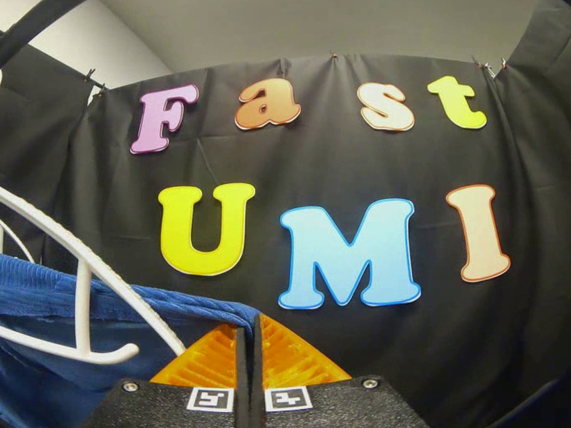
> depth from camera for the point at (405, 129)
730 mm
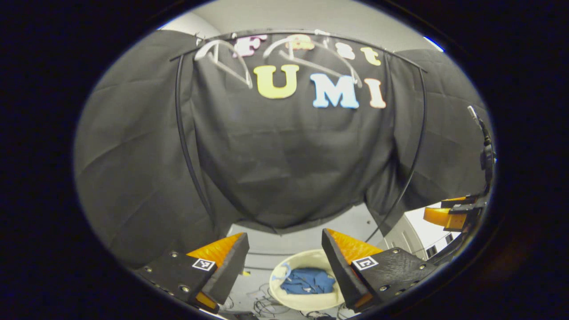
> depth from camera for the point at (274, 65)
859 mm
